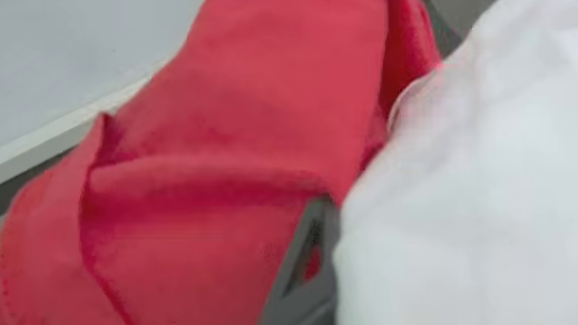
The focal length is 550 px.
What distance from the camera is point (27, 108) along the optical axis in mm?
459

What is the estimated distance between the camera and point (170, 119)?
13.9cm

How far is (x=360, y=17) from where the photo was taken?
156 mm

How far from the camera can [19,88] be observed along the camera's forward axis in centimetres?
44.2

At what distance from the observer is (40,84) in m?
0.452

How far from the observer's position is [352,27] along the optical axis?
152 millimetres

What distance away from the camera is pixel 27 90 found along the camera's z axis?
0.449m

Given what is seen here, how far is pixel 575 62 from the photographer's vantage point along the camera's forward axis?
97mm

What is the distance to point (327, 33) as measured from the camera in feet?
0.485
